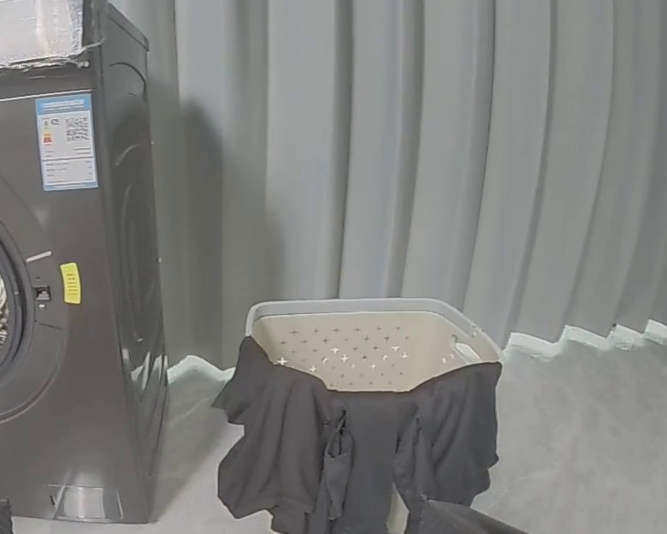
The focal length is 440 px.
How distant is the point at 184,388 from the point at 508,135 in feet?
3.608

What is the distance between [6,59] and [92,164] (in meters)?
0.161

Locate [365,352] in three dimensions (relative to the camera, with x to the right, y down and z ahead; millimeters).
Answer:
(65, 163, 868)

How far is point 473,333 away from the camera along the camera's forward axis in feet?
2.518

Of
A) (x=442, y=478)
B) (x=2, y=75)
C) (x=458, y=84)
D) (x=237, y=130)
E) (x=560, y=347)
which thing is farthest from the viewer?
(x=560, y=347)

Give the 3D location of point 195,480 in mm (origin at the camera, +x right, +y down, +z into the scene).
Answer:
(-257, 428, 798)

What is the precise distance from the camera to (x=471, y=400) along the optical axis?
0.621 meters

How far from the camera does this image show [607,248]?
1.420m

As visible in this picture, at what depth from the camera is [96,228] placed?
0.478 metres

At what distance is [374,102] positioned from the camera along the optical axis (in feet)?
3.529

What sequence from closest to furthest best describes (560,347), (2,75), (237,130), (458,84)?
(2,75) → (237,130) → (458,84) → (560,347)

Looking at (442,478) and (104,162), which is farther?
(442,478)

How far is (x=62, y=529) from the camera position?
61.6cm

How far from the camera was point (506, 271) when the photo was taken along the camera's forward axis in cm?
130.3

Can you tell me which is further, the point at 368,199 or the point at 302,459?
the point at 368,199

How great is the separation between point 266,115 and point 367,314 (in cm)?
55.1

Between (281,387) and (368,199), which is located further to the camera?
(368,199)

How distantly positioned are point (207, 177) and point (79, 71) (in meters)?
0.597

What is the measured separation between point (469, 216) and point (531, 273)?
1.139ft

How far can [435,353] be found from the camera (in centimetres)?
86.3

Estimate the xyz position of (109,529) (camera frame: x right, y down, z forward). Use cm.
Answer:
(-37.4, 47.4, 64.3)

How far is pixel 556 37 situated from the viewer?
3.738ft

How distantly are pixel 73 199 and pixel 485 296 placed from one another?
117.1cm
